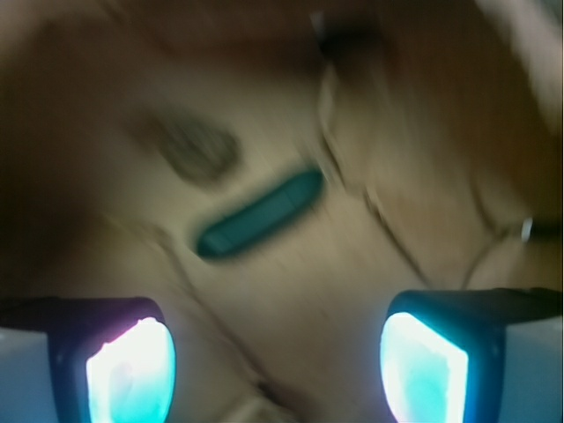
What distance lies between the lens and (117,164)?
0.476ft

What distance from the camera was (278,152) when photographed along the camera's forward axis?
163 mm

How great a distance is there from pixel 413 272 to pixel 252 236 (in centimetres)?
9.3

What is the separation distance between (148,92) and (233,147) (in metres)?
0.051

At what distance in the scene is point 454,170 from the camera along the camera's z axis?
17.0 centimetres

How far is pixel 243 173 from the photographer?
0.522 feet

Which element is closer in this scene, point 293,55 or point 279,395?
point 279,395

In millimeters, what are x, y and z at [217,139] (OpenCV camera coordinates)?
(-28, -42, 160)

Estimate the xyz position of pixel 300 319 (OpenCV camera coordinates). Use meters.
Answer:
(0.016, 0.053, 0.149)

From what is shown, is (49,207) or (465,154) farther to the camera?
(465,154)

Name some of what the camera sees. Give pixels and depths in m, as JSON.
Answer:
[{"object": "plastic pickle", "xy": [261, 214], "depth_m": 0.152}]

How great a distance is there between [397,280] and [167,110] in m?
0.154

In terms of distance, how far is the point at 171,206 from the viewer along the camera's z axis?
150 millimetres

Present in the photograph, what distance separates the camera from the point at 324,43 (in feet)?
0.548

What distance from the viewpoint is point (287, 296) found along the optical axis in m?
0.150

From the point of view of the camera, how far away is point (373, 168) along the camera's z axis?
6.57 inches

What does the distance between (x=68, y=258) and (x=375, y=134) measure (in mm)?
178

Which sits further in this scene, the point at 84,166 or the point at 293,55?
the point at 293,55
